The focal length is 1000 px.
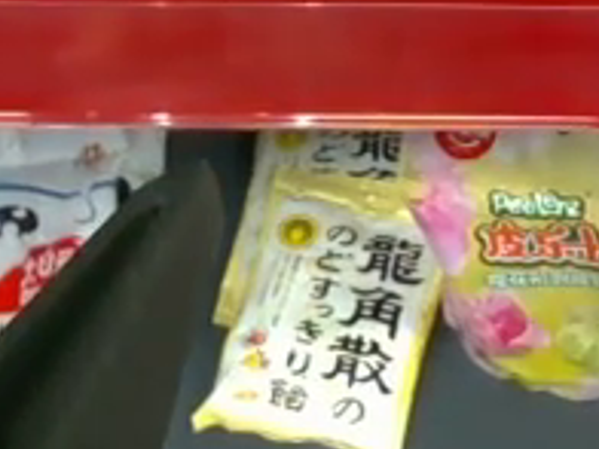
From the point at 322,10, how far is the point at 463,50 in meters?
0.036

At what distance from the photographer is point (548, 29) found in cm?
24.0

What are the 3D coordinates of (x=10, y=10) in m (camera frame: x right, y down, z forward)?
(-0.069, -0.053, 0.271)

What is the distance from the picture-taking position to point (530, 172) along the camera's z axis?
1.655ft

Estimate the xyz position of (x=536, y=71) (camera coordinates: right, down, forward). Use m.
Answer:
(0.060, -0.039, 0.248)

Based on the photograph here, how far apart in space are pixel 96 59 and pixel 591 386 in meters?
0.417

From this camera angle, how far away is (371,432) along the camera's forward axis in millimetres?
617

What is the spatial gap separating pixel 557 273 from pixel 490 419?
12.8 cm

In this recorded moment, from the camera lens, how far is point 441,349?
2.116ft

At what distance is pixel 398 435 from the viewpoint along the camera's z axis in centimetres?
61.5

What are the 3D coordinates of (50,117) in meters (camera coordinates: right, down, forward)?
(-0.063, -0.028, 0.286)

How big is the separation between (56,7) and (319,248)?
1.376 feet

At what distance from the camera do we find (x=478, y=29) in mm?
244

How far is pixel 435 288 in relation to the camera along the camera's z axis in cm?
64.9

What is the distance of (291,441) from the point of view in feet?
2.086

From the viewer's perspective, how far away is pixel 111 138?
732mm
